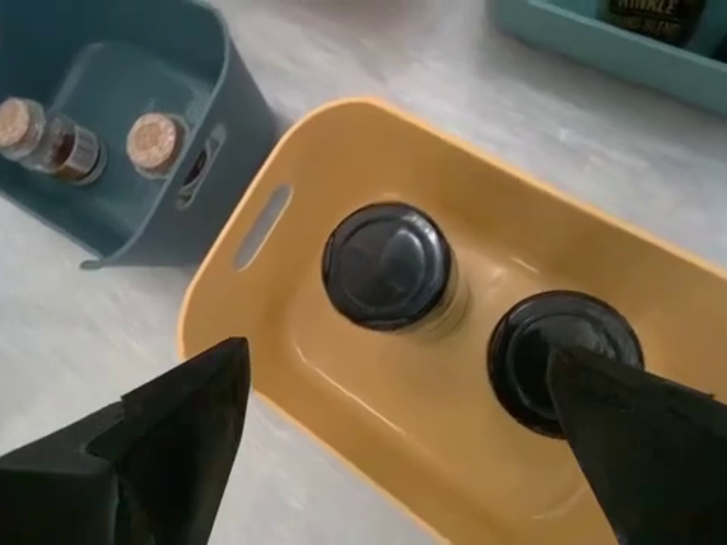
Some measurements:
The true width of the dark-topped jar seen at [396, 286] is 1.8 inches.
In the real scene, the yellow bin seen at [388, 394] and the dark-topped jar seen at [396, 286] are separated by 4.4 inches, point to point.
Looking through the camera, the yellow bin seen at [388, 394] is about 10.0 inches away.
Along the camera's viewing axis, the blue bin seen at [112, 59] is 13.7 inches out.
